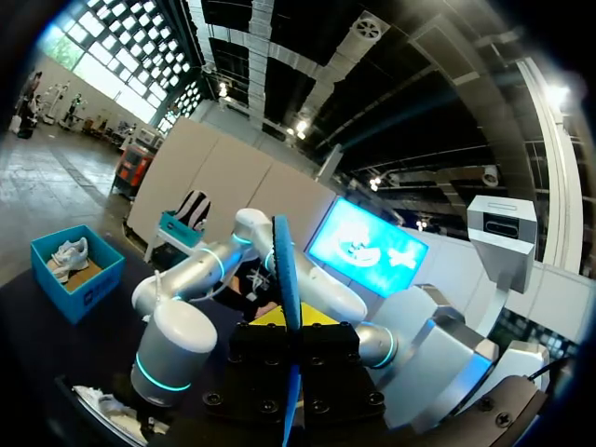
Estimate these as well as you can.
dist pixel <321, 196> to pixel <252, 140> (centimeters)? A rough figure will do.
596 centimeters

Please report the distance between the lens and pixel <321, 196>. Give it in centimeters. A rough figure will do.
215 centimeters

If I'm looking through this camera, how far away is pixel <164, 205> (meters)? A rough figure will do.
2.09 meters

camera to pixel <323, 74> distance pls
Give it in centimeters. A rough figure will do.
331 centimeters

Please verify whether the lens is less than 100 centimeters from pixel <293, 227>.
No

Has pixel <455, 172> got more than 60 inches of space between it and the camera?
Yes

